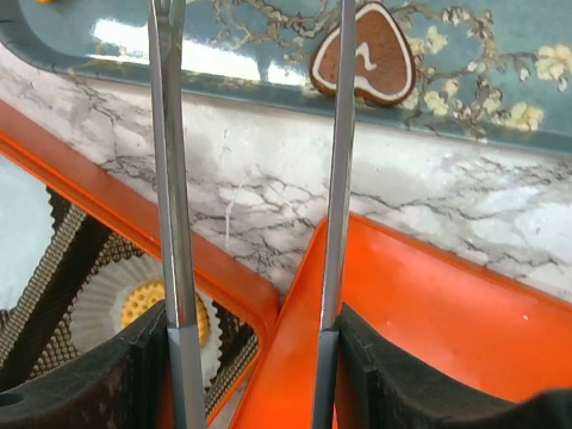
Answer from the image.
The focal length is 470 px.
How far off are the gripper fingertips from the tray near (524, 44)? Measure in cm.
Answer: 18.6 centimetres
